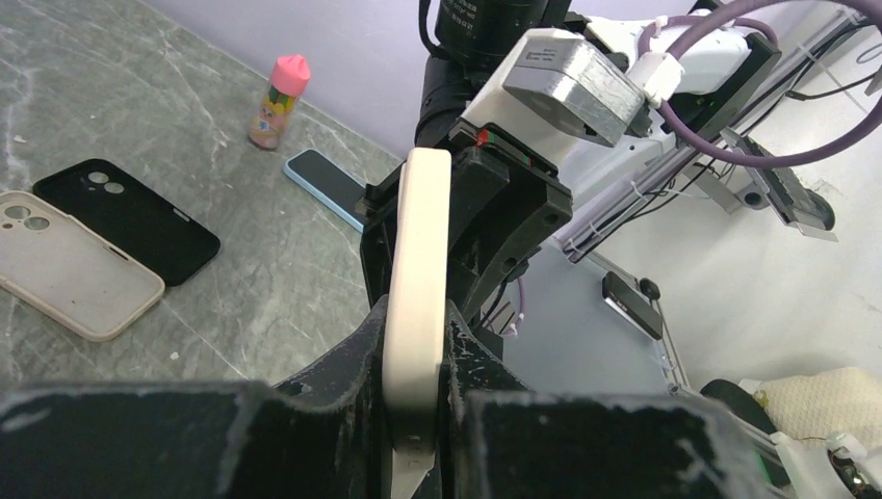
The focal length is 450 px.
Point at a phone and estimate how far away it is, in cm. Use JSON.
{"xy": [307, 168], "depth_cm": 61.5}
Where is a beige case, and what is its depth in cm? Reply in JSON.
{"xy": [69, 272], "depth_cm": 37.2}
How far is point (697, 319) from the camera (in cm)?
134.5
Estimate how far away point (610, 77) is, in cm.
16.9
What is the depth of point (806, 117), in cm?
83.6
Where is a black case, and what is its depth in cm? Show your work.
Location: (133, 217)
Opposite edges: (62, 170), (201, 267)
Apparent size = √((201 − 62)² + (267 − 170)²) = 169 px
Actual size ≈ 15.6 cm
Depth = focal length × actual size / apparent size = 450 × 15.6 / 169 = 41.5 cm
